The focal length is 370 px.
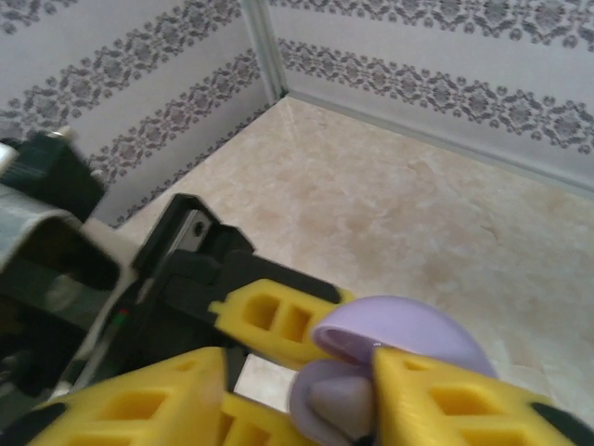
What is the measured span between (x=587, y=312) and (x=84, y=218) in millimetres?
490

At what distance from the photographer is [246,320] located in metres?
0.11

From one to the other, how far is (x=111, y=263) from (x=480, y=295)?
1.445 ft

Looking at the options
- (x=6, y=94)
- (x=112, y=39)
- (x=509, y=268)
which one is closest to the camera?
(x=509, y=268)

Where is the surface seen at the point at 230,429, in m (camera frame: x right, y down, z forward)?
(-0.018, 0.055, 0.097)

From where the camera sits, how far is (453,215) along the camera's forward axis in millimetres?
515

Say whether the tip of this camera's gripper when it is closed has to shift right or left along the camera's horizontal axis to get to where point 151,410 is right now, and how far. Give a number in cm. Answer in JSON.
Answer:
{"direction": "left", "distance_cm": 2.9}

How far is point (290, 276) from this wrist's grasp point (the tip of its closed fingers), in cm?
2.9

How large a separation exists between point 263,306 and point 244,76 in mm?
769

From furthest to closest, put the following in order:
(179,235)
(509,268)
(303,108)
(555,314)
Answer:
(303,108), (509,268), (555,314), (179,235)

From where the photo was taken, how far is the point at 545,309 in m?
0.41

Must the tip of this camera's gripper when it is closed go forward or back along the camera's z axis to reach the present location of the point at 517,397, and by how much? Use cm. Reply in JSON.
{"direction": "back", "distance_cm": 2.8}

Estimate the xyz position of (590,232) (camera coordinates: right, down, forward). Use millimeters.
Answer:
(368, 7, 452)

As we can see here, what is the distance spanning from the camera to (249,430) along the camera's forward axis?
9.7cm

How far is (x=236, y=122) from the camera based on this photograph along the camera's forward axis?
83.0cm

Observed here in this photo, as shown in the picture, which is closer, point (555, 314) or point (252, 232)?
point (555, 314)

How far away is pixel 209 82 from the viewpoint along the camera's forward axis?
73.7 centimetres

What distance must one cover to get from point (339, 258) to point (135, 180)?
451mm

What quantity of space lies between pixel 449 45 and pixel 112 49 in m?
0.52

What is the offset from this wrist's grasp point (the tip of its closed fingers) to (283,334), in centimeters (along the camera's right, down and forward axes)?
(-0.5, -0.4, 1.4)

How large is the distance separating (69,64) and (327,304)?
2.070 feet

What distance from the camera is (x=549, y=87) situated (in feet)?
1.51

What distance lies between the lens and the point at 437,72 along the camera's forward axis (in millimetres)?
560

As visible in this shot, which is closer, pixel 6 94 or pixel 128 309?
pixel 128 309

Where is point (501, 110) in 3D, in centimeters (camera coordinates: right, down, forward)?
(29.8, -17.0, 52.7)

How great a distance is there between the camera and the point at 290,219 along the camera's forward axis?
577mm

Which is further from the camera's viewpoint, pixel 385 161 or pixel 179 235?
pixel 385 161
